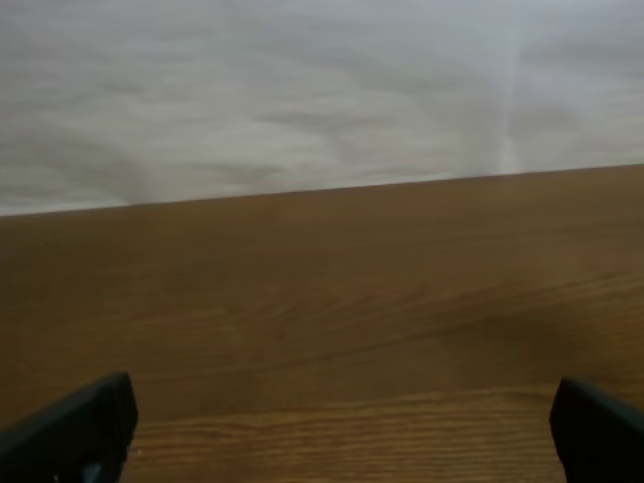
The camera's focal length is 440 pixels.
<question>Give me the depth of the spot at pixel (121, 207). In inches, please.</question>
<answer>around 24.6 in</answer>
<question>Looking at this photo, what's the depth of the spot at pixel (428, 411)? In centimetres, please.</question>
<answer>around 29.2 cm</answer>
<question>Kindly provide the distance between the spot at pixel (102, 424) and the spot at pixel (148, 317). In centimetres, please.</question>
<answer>around 33.7 cm</answer>
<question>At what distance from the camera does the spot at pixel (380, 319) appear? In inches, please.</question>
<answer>around 14.9 in</answer>
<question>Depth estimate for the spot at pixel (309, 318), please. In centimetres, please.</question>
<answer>around 38.7 cm</answer>
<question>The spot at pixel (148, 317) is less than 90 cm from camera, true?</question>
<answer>yes</answer>
